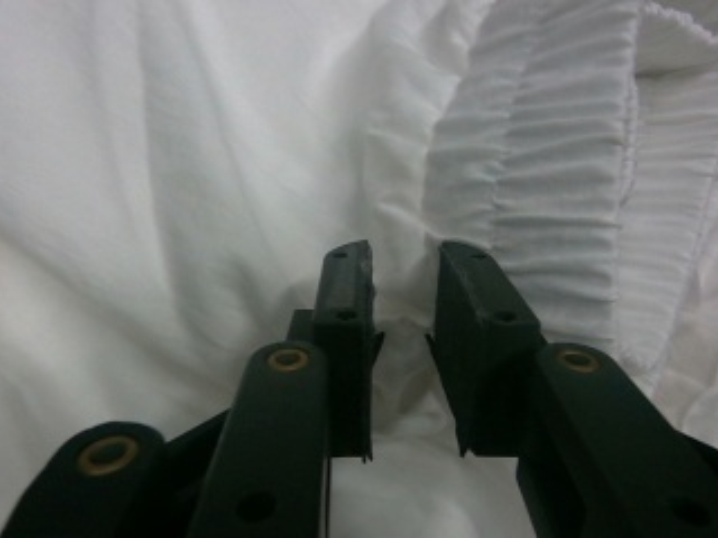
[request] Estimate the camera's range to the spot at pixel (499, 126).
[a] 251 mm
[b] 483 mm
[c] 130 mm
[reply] c
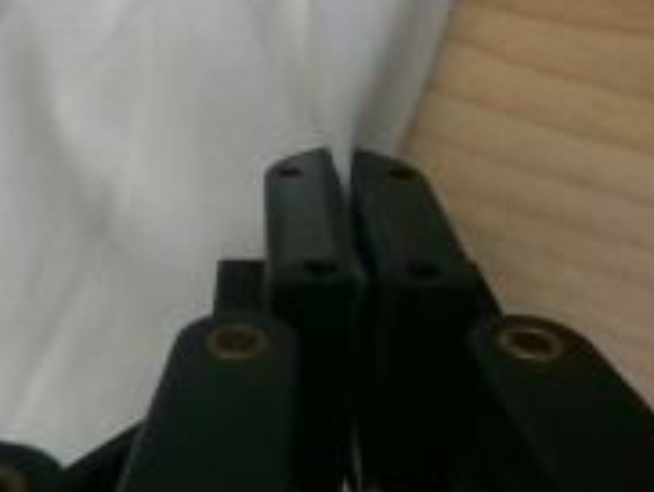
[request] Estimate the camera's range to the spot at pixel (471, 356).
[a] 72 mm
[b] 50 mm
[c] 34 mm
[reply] a
